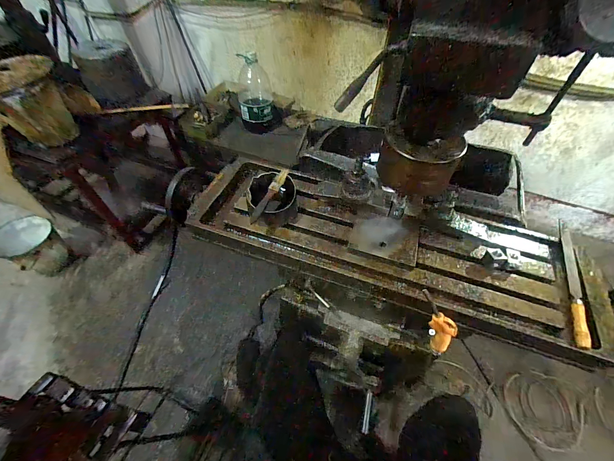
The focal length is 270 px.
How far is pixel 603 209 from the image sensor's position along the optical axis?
5.098ft

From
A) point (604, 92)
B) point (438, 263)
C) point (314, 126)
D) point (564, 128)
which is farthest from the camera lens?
point (564, 128)

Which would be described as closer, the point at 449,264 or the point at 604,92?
the point at 449,264

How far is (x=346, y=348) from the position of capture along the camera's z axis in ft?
2.028

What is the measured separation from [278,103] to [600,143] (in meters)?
1.607

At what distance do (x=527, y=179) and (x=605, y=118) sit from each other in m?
0.433

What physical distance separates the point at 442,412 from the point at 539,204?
164.5 centimetres

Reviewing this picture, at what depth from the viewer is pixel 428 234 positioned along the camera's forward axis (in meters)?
0.554

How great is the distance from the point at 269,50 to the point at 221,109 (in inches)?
17.53

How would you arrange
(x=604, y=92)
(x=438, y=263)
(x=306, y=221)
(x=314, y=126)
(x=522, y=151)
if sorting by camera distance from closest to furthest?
(x=438, y=263) < (x=306, y=221) < (x=314, y=126) < (x=604, y=92) < (x=522, y=151)

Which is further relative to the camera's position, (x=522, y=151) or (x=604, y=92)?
(x=522, y=151)

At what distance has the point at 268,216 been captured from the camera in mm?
574

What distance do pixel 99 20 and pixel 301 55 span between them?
3.504 ft

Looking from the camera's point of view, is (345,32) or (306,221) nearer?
(306,221)

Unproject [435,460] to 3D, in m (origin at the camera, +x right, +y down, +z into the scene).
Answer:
(0.259, 0.464, 0.551)

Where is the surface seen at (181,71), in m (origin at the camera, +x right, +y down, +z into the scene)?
(-0.830, -1.049, 1.801)

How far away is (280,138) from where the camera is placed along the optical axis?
1.568m

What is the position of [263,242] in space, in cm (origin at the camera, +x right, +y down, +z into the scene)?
(-9.0, 2.5, 56.5)

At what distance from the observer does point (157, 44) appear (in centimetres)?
165.5

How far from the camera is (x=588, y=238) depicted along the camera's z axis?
5.486 feet

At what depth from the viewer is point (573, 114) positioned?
1.273m

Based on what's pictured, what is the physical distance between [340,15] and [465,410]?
1.671 m

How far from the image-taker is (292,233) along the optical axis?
56.7cm
